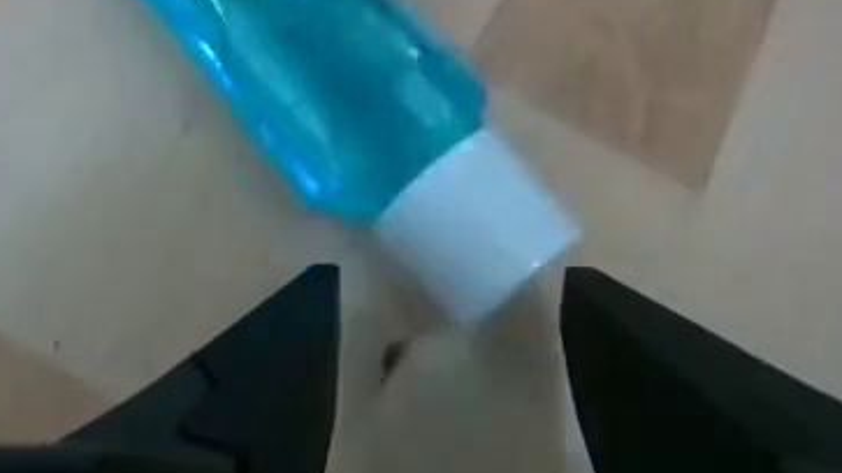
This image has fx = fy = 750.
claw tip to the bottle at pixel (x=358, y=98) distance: 31 mm
